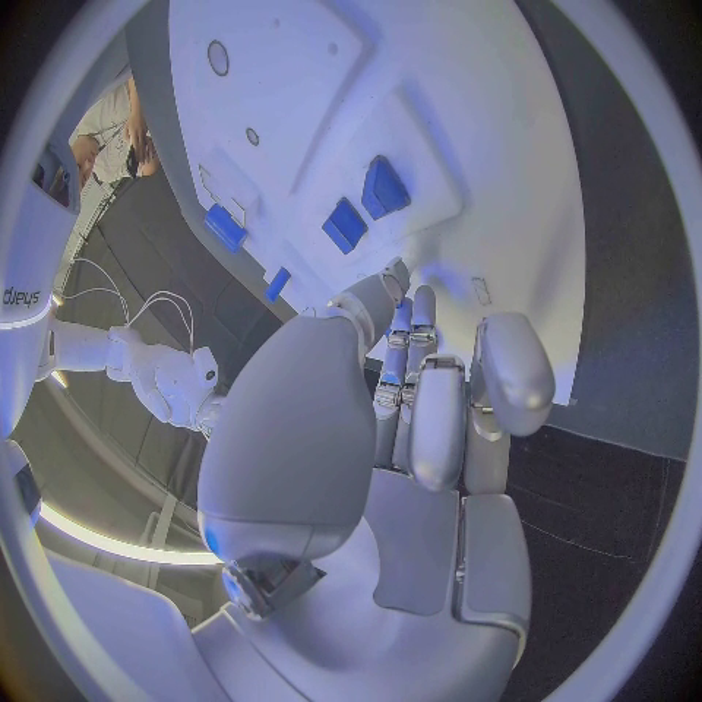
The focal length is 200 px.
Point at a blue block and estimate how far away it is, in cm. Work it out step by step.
Location: (383, 190)
Edges: (368, 170), (393, 211)
Apparent span = sqrt((393 - 368)^2 + (211 - 170)^2) = 48 px
Physical span ≈ 2.0 cm
Distance from the camera = focal length * physical span / apparent span = 200 * 2.0 / 48 = 8.3 cm
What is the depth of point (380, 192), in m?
0.079
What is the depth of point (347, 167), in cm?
9.2
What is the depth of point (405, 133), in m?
0.063
